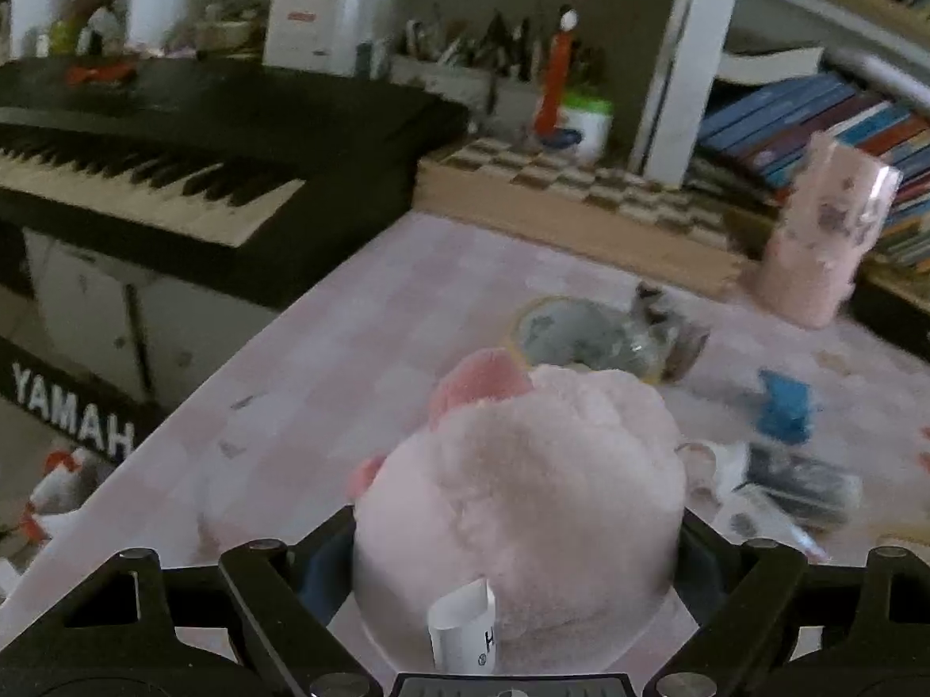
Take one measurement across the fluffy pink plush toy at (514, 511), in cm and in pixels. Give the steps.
Physical span: about 6.5 cm
Edges: (355, 508), (681, 515)
Span in the image = sqrt((681 - 355)^2 + (515 - 508)^2) = 326 px
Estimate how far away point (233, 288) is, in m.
0.382
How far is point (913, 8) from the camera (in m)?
0.476
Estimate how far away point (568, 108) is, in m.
0.620
